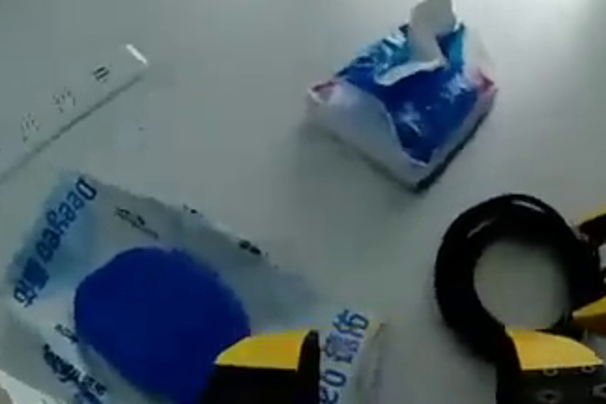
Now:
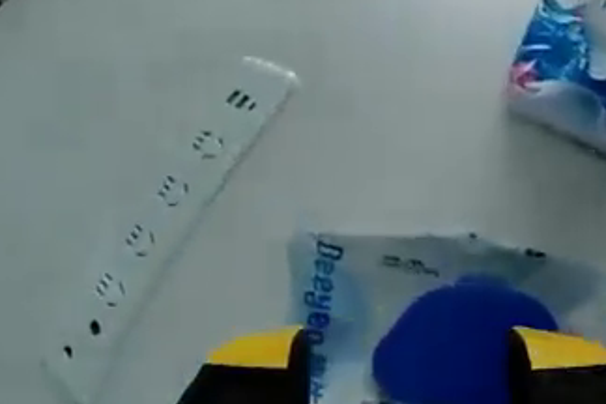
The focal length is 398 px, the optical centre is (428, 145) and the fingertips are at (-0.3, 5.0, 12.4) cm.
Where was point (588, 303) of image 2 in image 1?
[295, 322]
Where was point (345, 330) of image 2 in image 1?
[71, 258]
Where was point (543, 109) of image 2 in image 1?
[330, 117]
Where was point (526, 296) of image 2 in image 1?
[226, 287]
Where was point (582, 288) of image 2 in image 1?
[293, 303]
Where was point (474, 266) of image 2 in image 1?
[188, 240]
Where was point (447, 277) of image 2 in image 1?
[163, 243]
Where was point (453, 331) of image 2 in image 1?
[144, 292]
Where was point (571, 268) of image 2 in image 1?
[286, 277]
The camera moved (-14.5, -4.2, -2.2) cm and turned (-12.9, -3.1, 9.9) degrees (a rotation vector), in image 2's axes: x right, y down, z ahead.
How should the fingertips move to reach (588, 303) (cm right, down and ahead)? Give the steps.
Same point in image 1: (295, 322)
Lens distortion: too large to triangulate
Depth ≈ 22.1 cm
Right of the camera ≈ 10.0 cm
Down from the camera ≈ 10.0 cm
Offset = (right, down, depth) − fingertips = (10.0, 10.0, 22.1) − (-0.3, 5.0, 12.4) = (10.3, 5.0, 9.7) cm
Between the fingers? no
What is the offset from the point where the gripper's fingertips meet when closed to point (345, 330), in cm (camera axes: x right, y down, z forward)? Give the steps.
Same point in image 1: (71, 258)
Lens distortion: too large to triangulate
Depth ≈ 20.3 cm
Right of the camera ≈ -4.7 cm
Down from the camera ≈ 10.4 cm
Offset = (right, down, depth) − fingertips = (-4.7, 10.4, 20.3) − (-0.3, 5.0, 12.4) = (-4.4, 5.4, 7.9) cm
Between the fingers? no
